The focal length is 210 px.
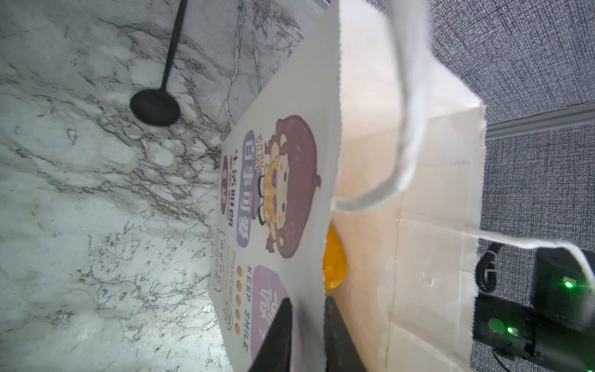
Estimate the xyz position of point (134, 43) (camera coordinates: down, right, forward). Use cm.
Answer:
(-16.3, -20.3, 24.6)

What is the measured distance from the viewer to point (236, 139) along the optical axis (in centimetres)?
20.2

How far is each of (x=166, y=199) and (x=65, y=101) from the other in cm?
13.3

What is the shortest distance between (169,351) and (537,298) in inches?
17.53

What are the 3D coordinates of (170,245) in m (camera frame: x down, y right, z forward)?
(0.067, -0.174, 0.269)

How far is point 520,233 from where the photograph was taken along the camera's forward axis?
0.59 metres

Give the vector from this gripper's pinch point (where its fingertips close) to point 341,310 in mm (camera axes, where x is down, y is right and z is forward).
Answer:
(62, 38, 114)

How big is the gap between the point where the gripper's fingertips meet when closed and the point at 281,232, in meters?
0.04

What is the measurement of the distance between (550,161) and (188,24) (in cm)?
89.5

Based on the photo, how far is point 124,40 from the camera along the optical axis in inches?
9.52

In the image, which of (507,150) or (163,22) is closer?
(163,22)

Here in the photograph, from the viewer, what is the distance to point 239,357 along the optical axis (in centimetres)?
15.9

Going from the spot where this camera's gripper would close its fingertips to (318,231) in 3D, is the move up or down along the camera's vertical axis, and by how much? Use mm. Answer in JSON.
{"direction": "up", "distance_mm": 36}

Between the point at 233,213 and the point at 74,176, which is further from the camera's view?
the point at 74,176

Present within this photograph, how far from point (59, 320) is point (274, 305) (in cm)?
27.9

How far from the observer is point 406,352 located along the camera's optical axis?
0.17 m

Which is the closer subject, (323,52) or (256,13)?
(323,52)

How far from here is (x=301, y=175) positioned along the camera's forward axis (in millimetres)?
90

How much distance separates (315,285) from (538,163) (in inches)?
33.22

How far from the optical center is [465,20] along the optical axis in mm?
405

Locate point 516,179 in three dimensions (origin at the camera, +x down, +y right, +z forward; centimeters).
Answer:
(-3.1, 63.3, 61.7)

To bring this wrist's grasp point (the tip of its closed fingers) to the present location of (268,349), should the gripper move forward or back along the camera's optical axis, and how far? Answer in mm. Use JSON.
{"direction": "back", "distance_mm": 27}

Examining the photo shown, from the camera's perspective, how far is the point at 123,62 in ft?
0.79

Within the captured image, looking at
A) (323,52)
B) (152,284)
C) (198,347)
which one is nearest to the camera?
(323,52)

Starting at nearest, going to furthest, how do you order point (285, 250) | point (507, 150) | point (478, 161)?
point (285, 250), point (478, 161), point (507, 150)

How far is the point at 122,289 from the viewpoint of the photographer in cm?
24.5

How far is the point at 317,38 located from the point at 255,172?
87 mm
